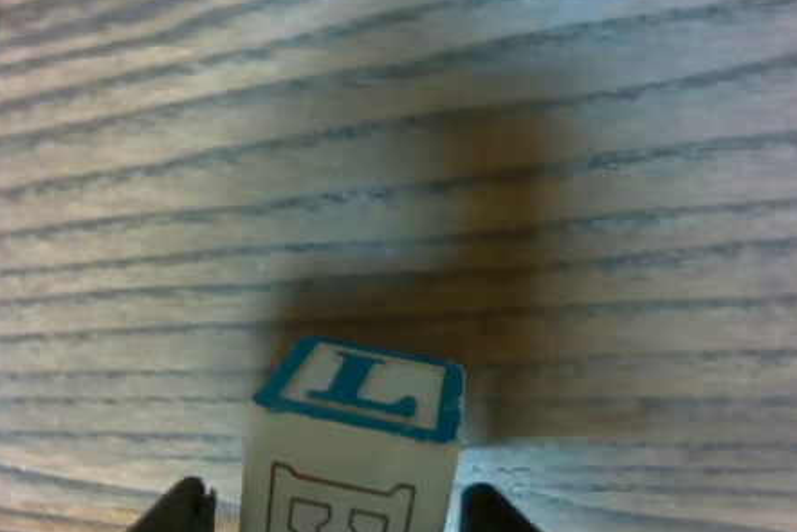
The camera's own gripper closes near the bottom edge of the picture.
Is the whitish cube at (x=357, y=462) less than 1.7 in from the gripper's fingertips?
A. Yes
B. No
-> A
